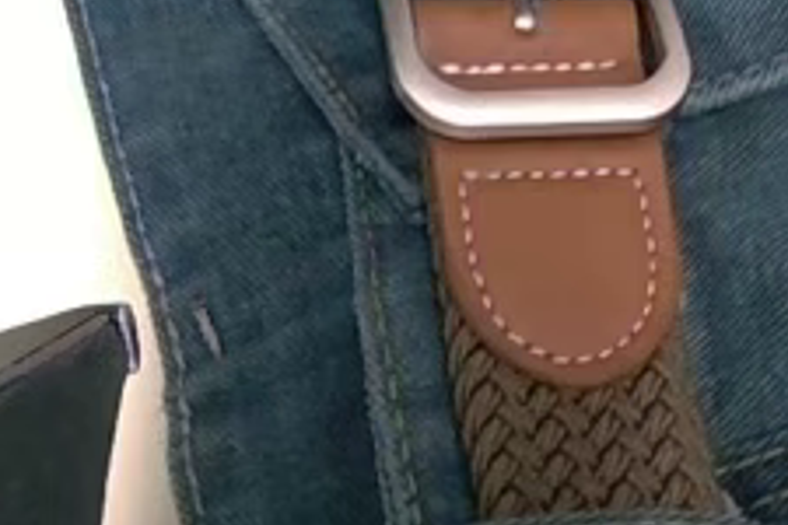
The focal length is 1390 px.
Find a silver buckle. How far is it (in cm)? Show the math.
Location: (555, 110)
Edges: (386, 31), (681, 31)
Apparent size = 681 - 386 = 295 px
Real size ≈ 4.1 cm
Distance from the camera = focal length × real size / apparent size = 1390 × 4.1 / 295 = 19.3 cm
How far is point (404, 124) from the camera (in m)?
0.196
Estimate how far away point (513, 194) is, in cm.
18.3
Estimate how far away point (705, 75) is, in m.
0.205
